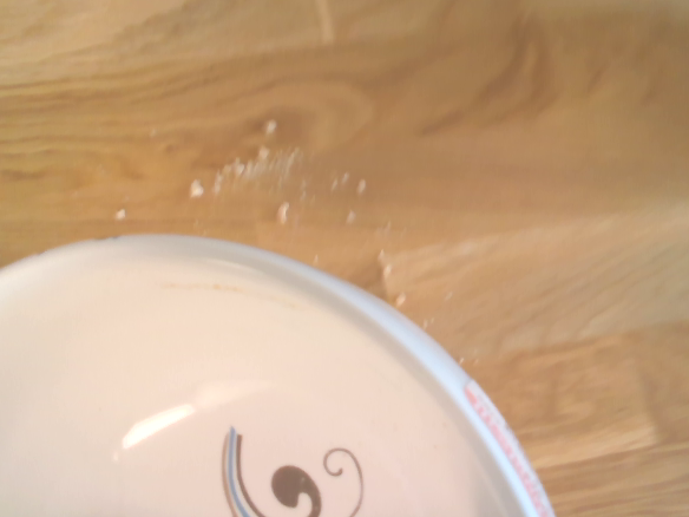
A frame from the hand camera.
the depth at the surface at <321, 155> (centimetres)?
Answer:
31.0
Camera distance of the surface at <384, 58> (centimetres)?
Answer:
32.1
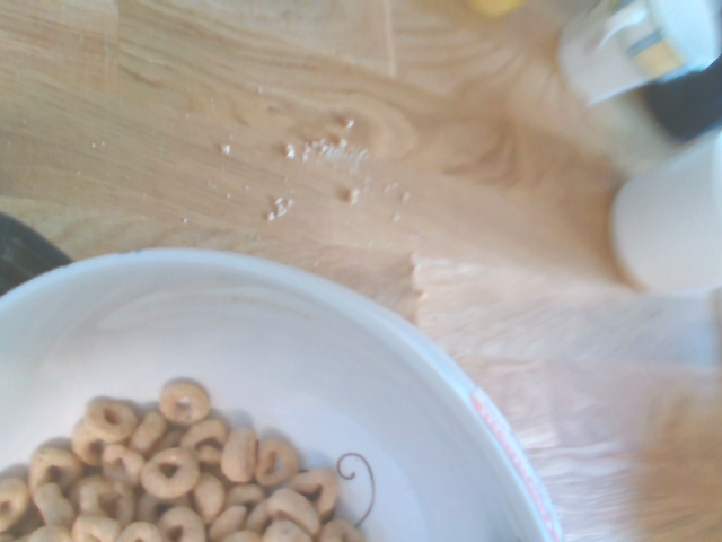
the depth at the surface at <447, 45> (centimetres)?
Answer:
40.5
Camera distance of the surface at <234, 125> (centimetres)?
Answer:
30.0
